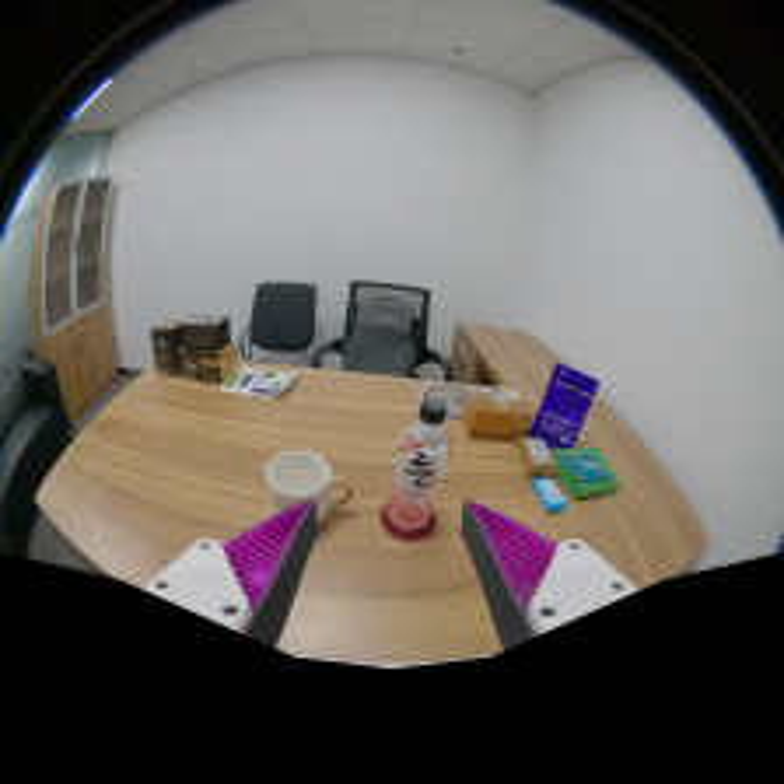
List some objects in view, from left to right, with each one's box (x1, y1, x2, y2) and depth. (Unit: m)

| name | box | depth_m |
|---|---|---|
| black box | [178, 315, 231, 350] | 0.652 |
| black office chair | [238, 284, 318, 360] | 1.603 |
| white mug | [266, 452, 354, 522] | 0.432 |
| black office chair | [312, 280, 455, 382] | 1.399 |
| clear plastic bottle | [382, 399, 452, 542] | 0.399 |
| wooden cabinet | [452, 326, 494, 385] | 1.387 |
| orange box | [462, 396, 536, 441] | 0.645 |
| brown snack package | [514, 434, 556, 476] | 0.569 |
| purple pouch | [528, 364, 598, 448] | 0.649 |
| blue small packet | [532, 480, 567, 511] | 0.504 |
| blue small packet | [560, 455, 612, 483] | 0.556 |

